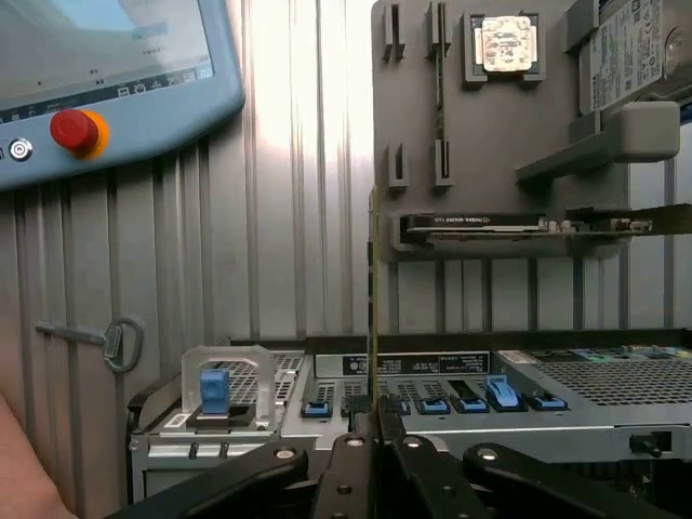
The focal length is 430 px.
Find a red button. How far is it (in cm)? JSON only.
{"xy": [72, 129], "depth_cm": 30.0}
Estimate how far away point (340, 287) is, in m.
0.362
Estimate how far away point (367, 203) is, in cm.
35.9
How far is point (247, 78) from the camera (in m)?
0.357
